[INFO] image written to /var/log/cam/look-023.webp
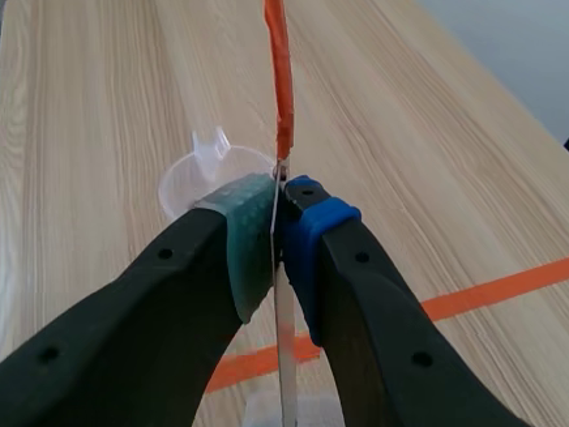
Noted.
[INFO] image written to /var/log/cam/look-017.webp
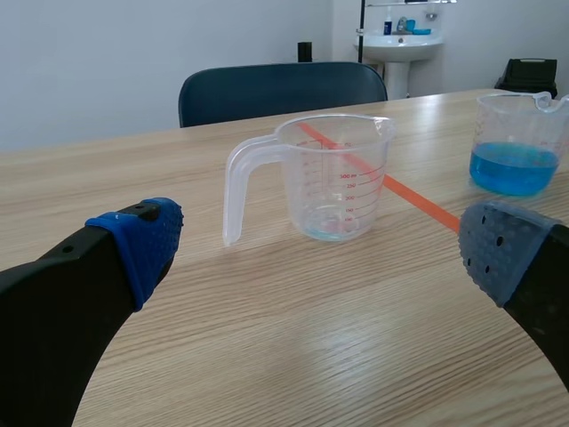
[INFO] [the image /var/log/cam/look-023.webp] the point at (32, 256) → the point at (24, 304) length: 49 millimeters
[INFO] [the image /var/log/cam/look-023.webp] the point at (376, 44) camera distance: 687 millimeters
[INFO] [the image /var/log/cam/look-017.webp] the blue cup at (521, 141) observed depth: 324 millimeters
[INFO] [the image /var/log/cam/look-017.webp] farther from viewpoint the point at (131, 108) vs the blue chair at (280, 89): the point at (131, 108)
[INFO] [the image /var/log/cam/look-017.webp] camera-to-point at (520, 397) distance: 176 millimeters
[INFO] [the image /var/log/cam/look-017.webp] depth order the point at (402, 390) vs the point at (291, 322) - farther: the point at (291, 322)
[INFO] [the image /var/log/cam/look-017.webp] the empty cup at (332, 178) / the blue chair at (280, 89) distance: 554 millimeters
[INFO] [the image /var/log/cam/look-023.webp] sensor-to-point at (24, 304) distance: 428 millimeters
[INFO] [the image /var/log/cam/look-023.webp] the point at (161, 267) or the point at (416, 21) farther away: the point at (416, 21)
